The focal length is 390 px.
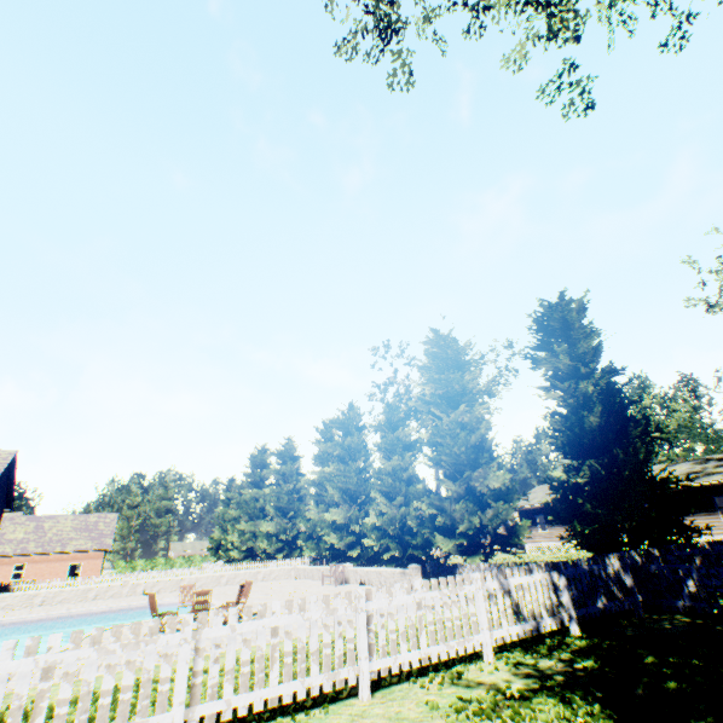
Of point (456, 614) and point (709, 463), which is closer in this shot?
point (456, 614)

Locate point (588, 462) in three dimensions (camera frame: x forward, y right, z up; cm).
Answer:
(1442, 845, -378)

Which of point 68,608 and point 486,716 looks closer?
point 486,716

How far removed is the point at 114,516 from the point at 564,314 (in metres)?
58.6

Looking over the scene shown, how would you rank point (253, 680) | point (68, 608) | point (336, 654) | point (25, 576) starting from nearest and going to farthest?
point (336, 654) < point (253, 680) < point (68, 608) < point (25, 576)

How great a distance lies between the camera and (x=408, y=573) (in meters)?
17.9

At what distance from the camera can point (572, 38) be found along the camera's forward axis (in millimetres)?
9965

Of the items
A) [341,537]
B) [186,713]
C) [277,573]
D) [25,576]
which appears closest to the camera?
[186,713]

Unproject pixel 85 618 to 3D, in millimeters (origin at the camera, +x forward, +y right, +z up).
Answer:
(19075, -13394, -12481)

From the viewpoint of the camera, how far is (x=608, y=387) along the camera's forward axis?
48.4 ft

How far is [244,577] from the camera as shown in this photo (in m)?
27.4

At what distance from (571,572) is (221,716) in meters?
7.86

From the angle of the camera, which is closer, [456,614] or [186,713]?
[186,713]

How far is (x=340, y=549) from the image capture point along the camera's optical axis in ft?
90.1

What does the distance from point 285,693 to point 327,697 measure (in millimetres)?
1034

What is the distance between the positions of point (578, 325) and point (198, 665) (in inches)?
687

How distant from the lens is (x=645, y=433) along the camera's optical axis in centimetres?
1525

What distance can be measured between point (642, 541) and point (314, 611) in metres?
13.1

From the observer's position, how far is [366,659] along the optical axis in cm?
614

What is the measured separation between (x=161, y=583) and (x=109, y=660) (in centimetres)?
2479

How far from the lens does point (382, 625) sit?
6553 millimetres

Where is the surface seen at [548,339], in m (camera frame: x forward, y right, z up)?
(17.51, 8.49, 0.99)

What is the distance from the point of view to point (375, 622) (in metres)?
11.2
